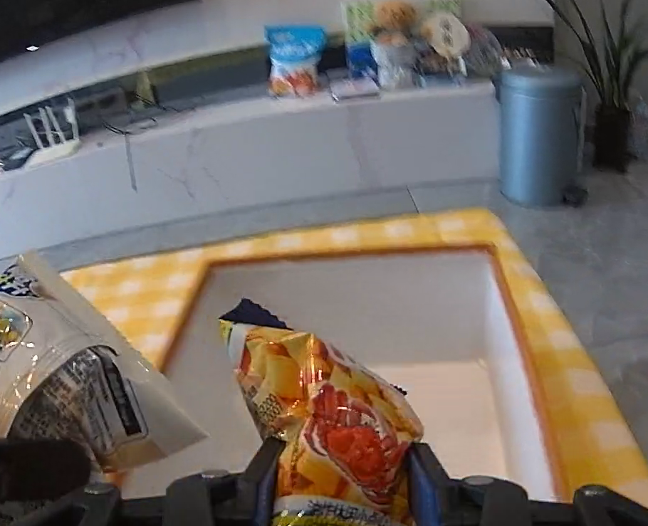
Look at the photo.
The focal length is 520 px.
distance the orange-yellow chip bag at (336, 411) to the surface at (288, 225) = 149 cm.
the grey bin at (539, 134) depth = 143 cm.
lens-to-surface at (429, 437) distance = 37 cm.
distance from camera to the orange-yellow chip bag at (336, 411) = 14 cm.
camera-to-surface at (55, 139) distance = 176 cm.
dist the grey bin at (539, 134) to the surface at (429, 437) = 129 cm.
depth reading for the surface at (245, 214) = 173 cm.
